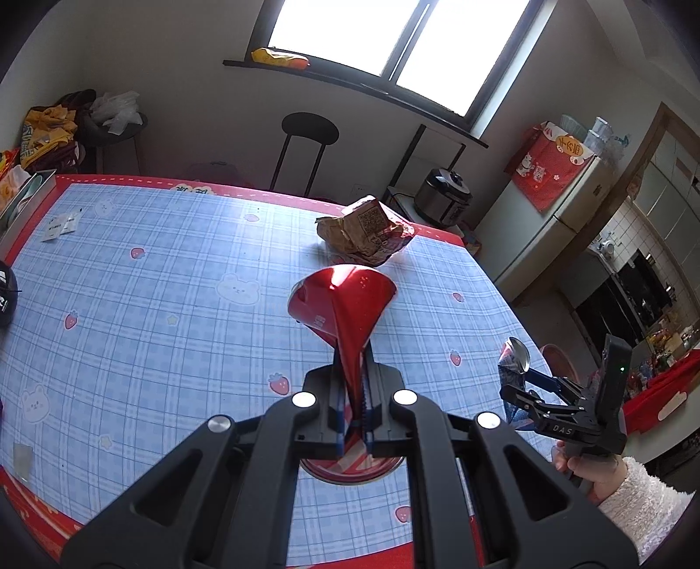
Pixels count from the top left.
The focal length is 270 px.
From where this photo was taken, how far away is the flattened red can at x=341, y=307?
From the lens, the flattened red can at x=341, y=307 is about 9 cm away.
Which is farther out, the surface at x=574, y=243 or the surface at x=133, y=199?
In this photo, of the surface at x=574, y=243 and the surface at x=133, y=199, the more distant one is the surface at x=574, y=243.
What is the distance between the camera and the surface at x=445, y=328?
The camera's distance to the surface at x=445, y=328 comes out to 47 cm.
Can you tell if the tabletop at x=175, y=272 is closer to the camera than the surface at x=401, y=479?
No.
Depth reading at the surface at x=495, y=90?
From the look of it, the surface at x=495, y=90 is 121 cm from the camera.
